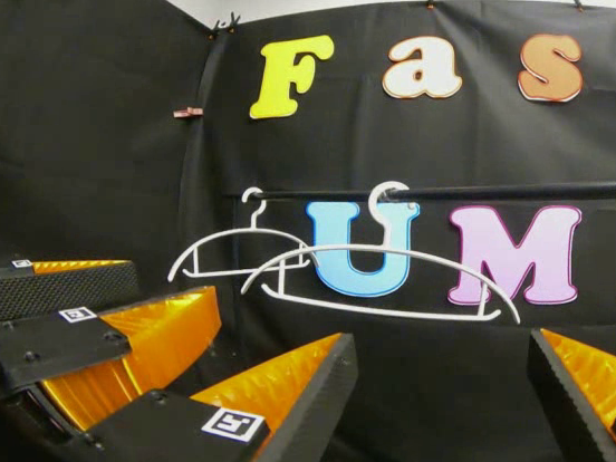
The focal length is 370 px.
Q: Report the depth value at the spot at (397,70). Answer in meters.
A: Approximately 0.930 meters.
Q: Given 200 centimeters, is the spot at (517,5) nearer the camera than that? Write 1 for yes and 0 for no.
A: 1
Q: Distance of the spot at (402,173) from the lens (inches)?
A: Its depth is about 36.7 inches.
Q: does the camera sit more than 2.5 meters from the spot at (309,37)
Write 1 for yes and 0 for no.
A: 0
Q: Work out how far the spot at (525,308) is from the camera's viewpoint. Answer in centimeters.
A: 78.7 centimeters.
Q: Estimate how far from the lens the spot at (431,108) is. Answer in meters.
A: Somewhere near 0.903 meters.
